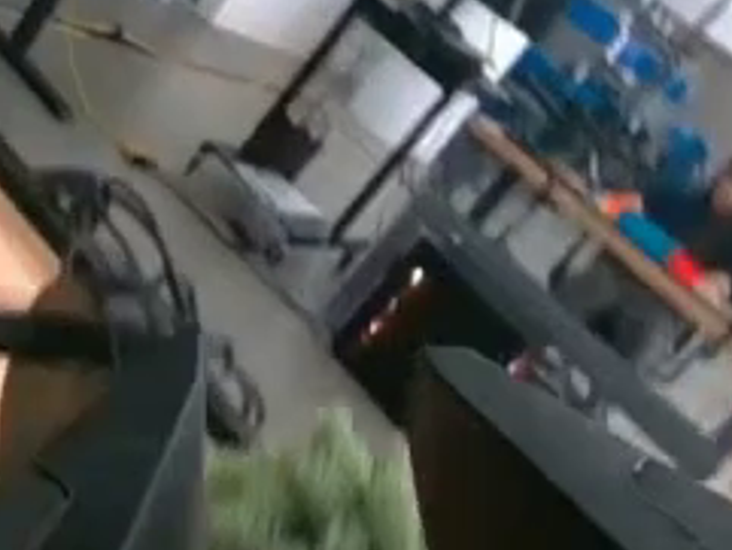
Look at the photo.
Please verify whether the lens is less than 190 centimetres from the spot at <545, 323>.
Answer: nope
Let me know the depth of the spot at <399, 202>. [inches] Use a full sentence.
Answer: Relative to the camera, the spot at <399, 202> sits at a depth of 131.8 inches.
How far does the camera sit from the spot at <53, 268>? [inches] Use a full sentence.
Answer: The spot at <53, 268> lies at roughly 24.6 inches from the camera.
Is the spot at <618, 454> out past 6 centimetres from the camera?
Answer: yep
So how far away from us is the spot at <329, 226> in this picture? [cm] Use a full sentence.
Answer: In this image, the depth of the spot at <329, 226> is roughly 353.4 centimetres.
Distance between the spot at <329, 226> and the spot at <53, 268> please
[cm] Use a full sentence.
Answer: The spot at <329, 226> and the spot at <53, 268> are 291.5 centimetres apart.
